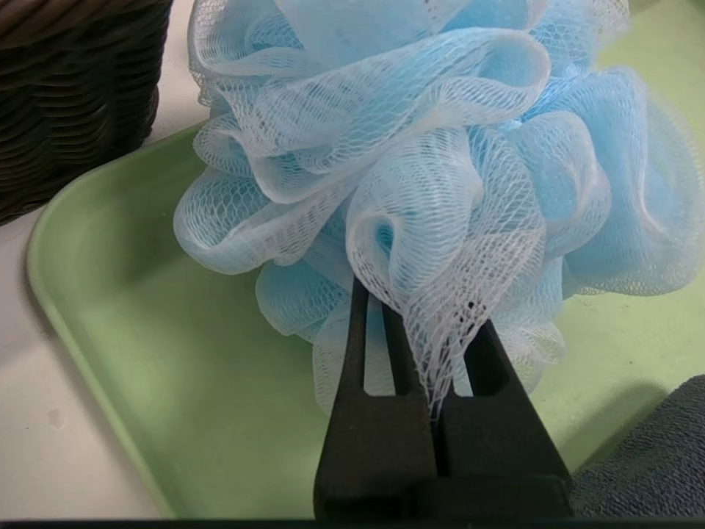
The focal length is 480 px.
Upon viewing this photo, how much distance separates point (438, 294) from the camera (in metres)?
0.087

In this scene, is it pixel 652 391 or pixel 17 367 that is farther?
pixel 652 391

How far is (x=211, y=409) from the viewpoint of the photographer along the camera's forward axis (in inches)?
6.05

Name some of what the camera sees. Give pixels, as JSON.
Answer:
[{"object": "light blue mesh bath sponge", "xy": [428, 154]}]

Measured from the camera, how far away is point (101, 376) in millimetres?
148

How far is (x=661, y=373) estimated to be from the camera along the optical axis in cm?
17.8

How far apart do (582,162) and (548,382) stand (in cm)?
9.8

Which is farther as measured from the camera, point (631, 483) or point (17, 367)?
point (17, 367)

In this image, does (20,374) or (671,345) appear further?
(671,345)

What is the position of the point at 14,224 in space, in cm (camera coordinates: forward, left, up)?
(17.3, 12.2, 1.5)

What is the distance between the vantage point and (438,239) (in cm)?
8.6

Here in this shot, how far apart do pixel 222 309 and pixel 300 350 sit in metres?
0.031

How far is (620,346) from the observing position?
0.592 ft

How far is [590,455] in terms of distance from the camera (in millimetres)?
161

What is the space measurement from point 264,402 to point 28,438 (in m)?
0.071

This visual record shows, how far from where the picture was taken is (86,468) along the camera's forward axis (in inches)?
5.67

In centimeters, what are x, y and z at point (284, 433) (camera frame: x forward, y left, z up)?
(15.3, 2.2, -5.4)

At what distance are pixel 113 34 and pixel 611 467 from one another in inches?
6.81
